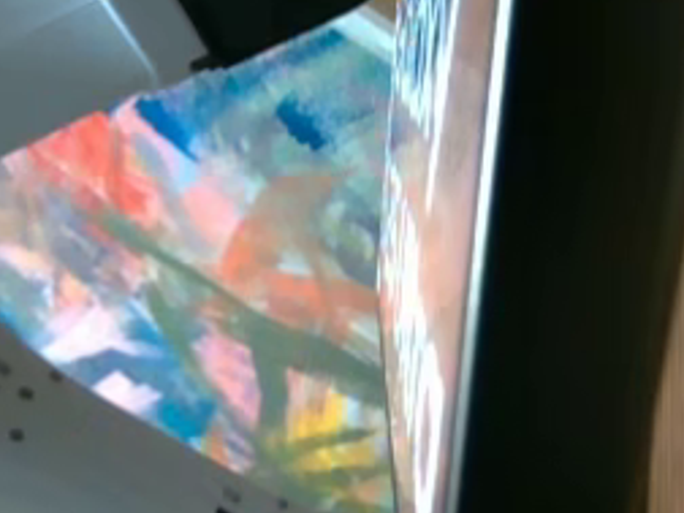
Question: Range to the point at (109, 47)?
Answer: Looks like 0.247 meters.

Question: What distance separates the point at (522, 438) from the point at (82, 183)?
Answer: roughly 1.115 meters

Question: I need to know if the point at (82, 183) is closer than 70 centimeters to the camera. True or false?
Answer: false

